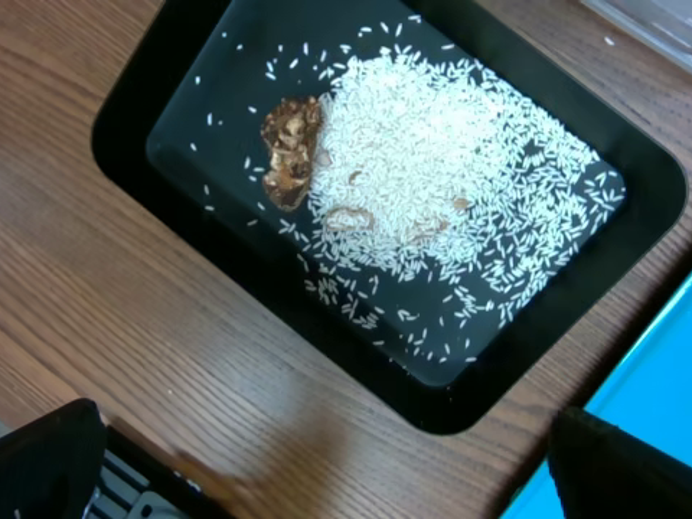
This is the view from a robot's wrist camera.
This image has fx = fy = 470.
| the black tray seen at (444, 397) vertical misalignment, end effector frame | 129 millimeters down |
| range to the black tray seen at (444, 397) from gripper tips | 210 millimeters |
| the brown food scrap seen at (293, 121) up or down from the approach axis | up |
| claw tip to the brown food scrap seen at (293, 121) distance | 192 millimeters |
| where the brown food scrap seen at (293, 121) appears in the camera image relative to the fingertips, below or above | above |
